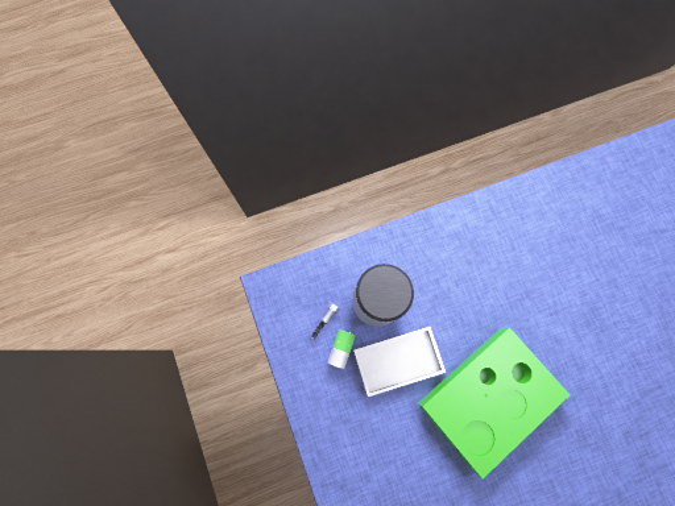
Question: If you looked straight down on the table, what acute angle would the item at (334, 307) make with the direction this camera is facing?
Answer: Around 32 deg

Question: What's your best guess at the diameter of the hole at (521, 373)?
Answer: Around 3 cm

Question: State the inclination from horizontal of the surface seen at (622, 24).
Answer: Around 90 deg

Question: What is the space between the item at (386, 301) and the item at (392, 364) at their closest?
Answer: Around 2 cm

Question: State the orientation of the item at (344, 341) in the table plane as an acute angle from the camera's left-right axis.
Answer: Around 71 deg

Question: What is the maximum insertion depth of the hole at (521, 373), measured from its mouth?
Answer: Around 3 cm

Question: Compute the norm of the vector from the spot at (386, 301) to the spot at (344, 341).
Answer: Around 11 cm

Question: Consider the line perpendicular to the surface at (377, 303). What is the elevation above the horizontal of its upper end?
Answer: Around 90 deg

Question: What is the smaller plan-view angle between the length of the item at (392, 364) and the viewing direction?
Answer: Around 70 deg

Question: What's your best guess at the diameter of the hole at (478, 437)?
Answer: Around 4 cm

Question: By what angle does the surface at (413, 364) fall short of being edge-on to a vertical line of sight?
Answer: Around 90 deg

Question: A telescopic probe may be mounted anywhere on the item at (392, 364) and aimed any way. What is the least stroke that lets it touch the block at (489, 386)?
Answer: Around 1 cm

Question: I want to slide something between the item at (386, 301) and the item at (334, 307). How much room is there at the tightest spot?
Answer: Around 2 cm

